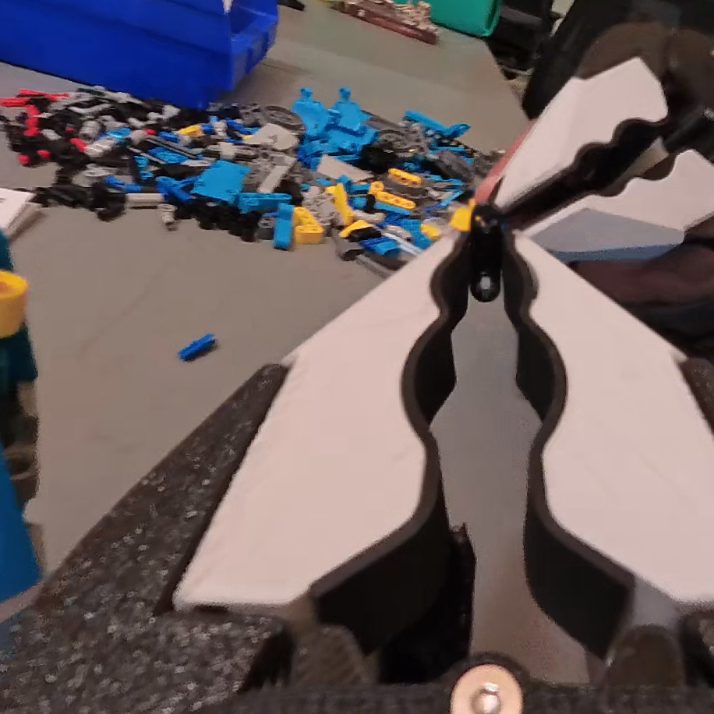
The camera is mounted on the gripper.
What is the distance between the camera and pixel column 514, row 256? 11.7 cm
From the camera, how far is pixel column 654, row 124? 18.7 cm
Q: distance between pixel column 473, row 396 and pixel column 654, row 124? 14.9 cm
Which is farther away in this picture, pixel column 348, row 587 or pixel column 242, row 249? Pixel column 242, row 249
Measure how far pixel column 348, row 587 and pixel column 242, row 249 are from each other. 30.3 cm
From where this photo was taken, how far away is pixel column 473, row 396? 29.3 cm
